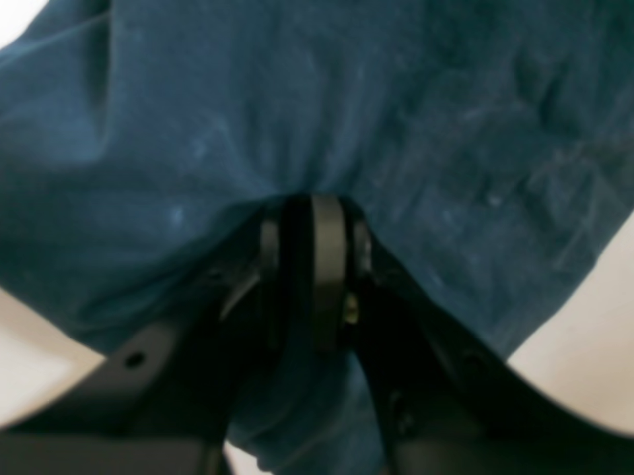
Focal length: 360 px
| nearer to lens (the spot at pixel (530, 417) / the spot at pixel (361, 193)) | spot at pixel (530, 417) |
